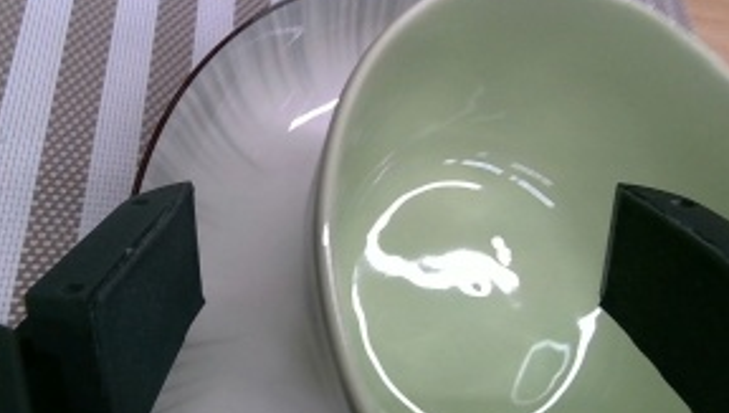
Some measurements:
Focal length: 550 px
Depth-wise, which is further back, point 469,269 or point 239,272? Point 469,269.
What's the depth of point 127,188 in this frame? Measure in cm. 14.2 centimeters.
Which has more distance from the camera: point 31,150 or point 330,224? Point 31,150.
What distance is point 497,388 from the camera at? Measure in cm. 15.8 centimeters.
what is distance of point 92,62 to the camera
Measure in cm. 14.9 centimeters.
